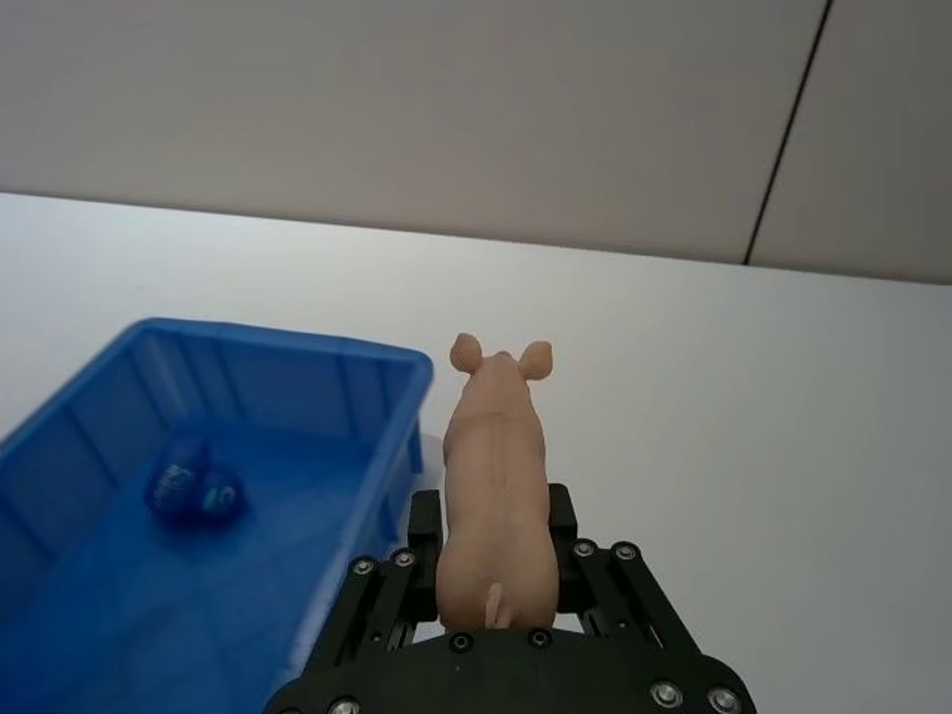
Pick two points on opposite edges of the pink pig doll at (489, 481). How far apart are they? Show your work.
True size ≈ 2.6 cm
Edges: (445, 481), (546, 481)
Size in the image = 546 − 445 = 101 px
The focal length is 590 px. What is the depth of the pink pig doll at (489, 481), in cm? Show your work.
Distance from the camera = focal length × true size ÷ size in the image = 590 × 2.6 ÷ 101 = 15.2 cm
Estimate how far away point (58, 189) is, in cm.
62.9
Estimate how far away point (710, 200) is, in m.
0.495
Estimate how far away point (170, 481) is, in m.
0.284
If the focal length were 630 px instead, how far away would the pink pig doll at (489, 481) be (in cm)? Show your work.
Distance from the camera = focal length × true size ÷ size in the image = 630 × 2.6 ÷ 101 = 16.2 cm
